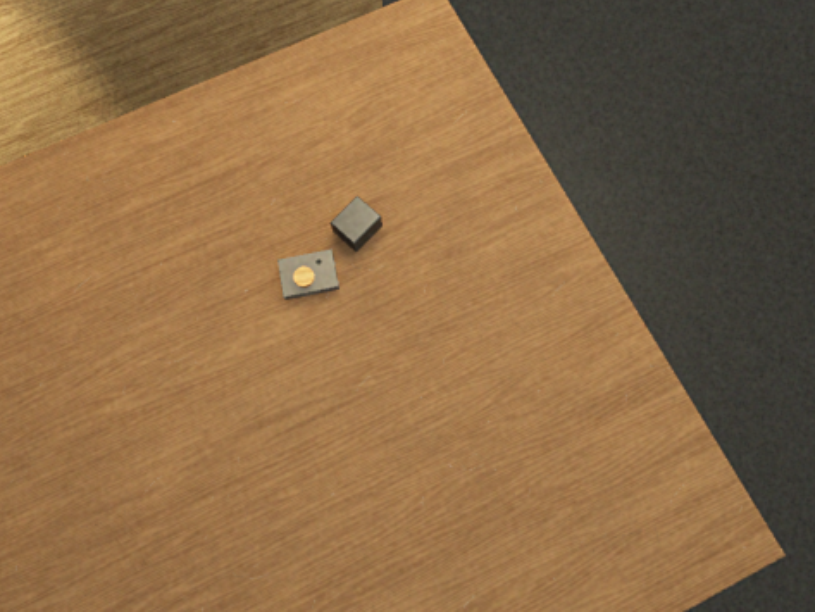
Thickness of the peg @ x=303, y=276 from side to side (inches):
0.9
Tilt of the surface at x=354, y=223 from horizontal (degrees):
0
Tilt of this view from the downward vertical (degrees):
15
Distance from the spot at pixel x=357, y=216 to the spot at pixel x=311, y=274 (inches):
3.2
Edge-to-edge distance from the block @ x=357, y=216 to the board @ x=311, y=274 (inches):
0.7
